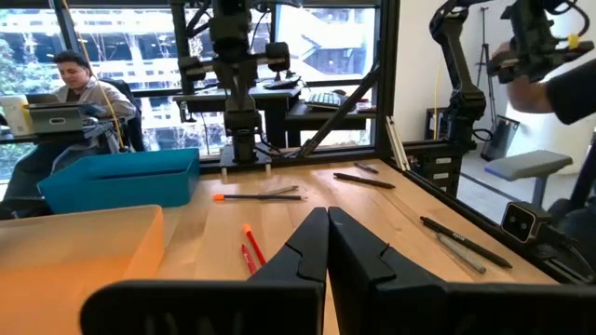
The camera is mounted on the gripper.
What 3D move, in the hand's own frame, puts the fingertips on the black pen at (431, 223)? 0.192 m right, 0.181 m down, 0.315 m forward
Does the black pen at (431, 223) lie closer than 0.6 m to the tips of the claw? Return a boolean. True
